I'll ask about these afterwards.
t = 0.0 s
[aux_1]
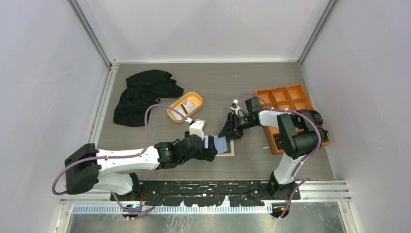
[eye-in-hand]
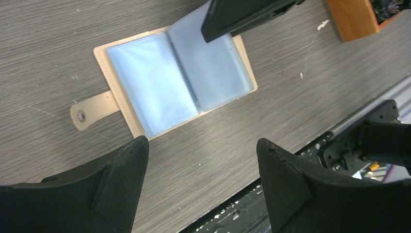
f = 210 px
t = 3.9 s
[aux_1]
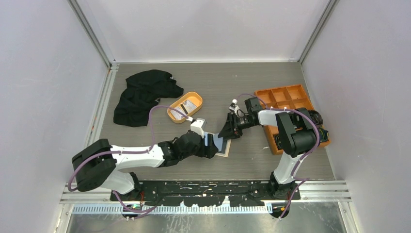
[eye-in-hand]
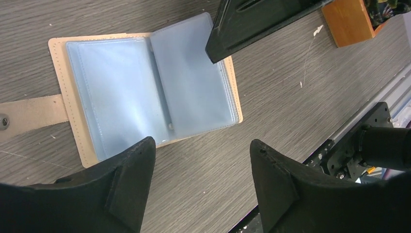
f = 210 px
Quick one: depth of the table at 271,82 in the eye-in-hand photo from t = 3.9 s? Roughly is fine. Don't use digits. two hundred sixty-one millimetres
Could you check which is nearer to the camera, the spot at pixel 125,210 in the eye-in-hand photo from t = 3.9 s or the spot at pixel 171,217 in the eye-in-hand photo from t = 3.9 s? the spot at pixel 125,210 in the eye-in-hand photo from t = 3.9 s
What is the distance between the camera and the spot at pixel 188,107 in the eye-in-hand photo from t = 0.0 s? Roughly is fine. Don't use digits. two hundred twenty-seven millimetres
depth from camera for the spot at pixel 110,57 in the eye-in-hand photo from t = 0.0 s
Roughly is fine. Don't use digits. one hundred ninety-eight millimetres
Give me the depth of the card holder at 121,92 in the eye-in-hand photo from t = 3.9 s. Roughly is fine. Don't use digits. one hundred seventy-five millimetres
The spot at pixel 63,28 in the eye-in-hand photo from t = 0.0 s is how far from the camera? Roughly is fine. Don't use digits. one hundred ninety millimetres
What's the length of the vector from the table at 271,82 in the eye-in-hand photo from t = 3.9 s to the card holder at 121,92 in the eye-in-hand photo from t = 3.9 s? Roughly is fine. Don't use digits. one hundred seventy-seven millimetres
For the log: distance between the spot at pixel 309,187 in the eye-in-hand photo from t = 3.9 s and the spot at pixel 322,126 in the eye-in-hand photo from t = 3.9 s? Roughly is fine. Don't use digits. two hundred eighty-one millimetres
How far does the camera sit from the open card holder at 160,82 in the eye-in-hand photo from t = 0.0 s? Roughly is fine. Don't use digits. two hundred sixteen millimetres
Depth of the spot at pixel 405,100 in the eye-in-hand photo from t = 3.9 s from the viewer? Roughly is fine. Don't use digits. four hundred thirty-one millimetres
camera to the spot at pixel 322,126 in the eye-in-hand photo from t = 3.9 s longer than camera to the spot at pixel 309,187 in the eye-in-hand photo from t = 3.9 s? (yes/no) yes
